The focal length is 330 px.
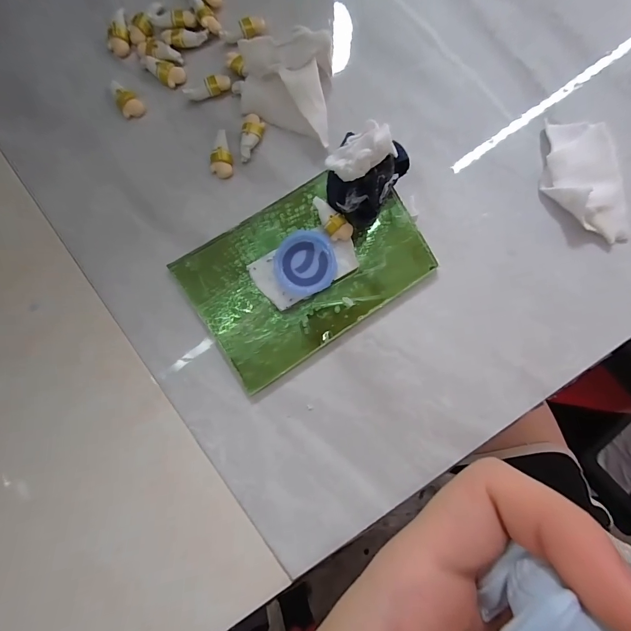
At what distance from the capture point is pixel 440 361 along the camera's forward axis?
0.150m

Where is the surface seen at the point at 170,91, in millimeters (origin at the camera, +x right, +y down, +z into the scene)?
(-69, -106, 159)

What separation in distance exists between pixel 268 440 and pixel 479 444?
9.4 centimetres

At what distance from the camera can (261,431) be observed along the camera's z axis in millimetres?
151

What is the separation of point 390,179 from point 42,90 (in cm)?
17.5

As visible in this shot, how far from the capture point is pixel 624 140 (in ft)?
0.497

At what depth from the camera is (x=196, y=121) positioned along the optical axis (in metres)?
0.157

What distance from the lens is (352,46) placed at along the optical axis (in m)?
0.157

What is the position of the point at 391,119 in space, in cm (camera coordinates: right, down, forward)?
(3.6, -9.2, 15.7)

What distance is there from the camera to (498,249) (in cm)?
15.0

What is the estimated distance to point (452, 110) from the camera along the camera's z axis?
156mm

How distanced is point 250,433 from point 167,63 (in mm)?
174

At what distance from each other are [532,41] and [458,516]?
0.202m

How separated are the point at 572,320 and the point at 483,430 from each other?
0.206 ft

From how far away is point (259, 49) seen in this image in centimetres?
14.2

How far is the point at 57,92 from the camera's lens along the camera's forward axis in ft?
0.534

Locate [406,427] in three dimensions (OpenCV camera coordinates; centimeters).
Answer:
(4.1, 5.0, 15.0)
